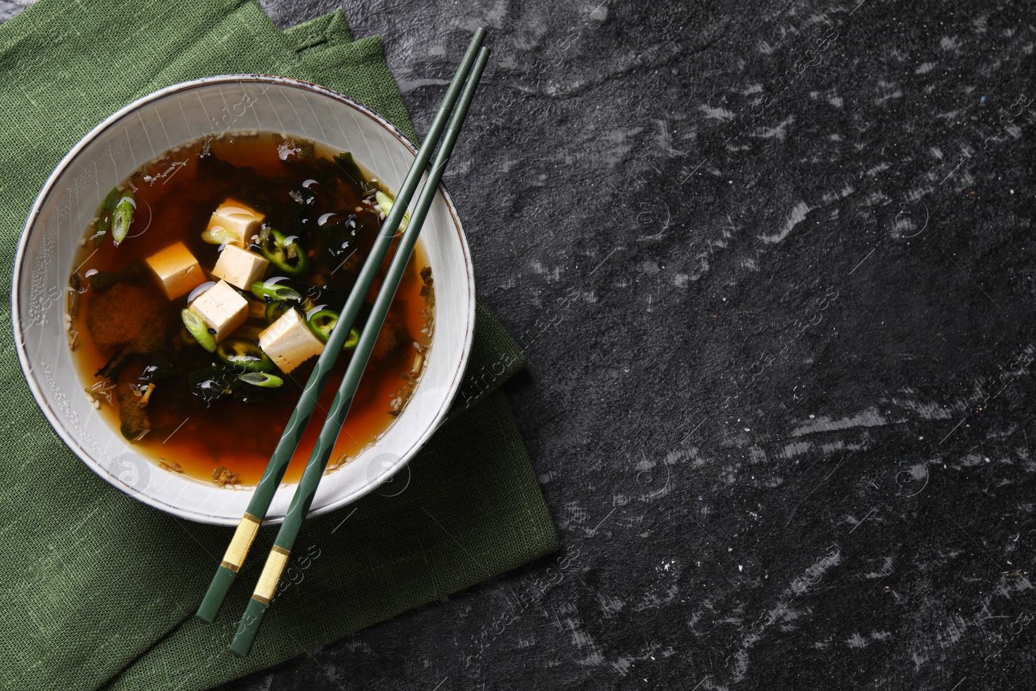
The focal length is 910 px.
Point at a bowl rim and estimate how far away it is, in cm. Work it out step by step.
Pixel: (116, 120)
Endpoints: (20, 238), (467, 359)
Apparent size = sqrt((467 - 20)**2 + (359 - 238)**2) = 463 px
True size ~ 16.4 cm
Distance = focal length * true size / apparent size = 910 * 16.4 / 463 = 32.2 cm
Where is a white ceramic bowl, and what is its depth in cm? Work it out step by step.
Pixel: (133, 152)
Endpoints: (15, 271), (471, 289)
Apparent size = sqrt((471 - 15)**2 + (289 - 271)**2) = 456 px
True size ~ 16.9 cm
Distance = focal length * true size / apparent size = 910 * 16.9 / 456 = 33.7 cm
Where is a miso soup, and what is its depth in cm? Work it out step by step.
Pixel: (237, 302)
Endpoints: (98, 408), (390, 191)
Apparent size = sqrt((390 - 98)**2 + (408 - 191)**2) = 364 px
True size ~ 14.1 cm
Distance = focal length * true size / apparent size = 910 * 14.1 / 364 = 35.2 cm
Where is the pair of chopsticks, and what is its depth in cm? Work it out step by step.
Pixel: (352, 370)
Endpoints: (233, 649), (482, 28)
Apparent size = sqrt((482 - 233)**2 + (649 - 28)**2) = 669 px
True size ~ 23.0 cm
Distance = focal length * true size / apparent size = 910 * 23.0 / 669 = 31.3 cm
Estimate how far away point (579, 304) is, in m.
0.396
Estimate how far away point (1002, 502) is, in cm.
40.6
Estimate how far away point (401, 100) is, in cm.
38.8
